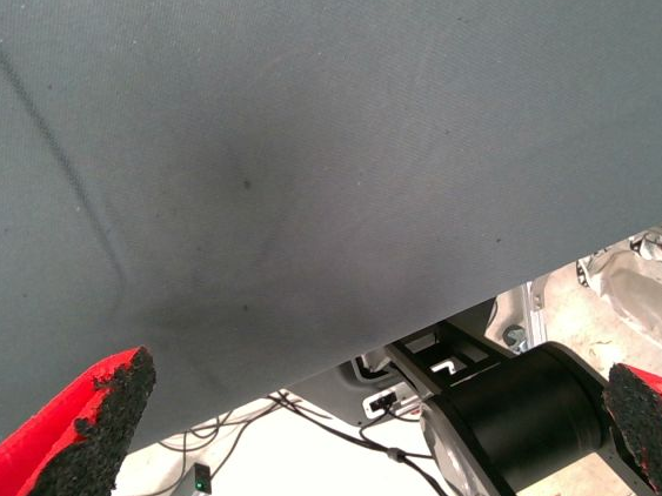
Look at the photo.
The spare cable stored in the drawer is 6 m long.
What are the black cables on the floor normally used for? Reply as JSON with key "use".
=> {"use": "carrying power or data"}
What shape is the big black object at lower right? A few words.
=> Roughly a cylinder
dist the spot at pixel 171,366 to the dark mat at pixel 308,154, in centimeters? Digits only.
=> 9.1
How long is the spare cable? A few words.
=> 6 m long
How far away does the dark mat at pixel 308,154 sit from the point where this was shot, in centimeters? Digits only.
=> 15.3
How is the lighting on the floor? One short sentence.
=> The floor is brightly lit and looks washed out in places.
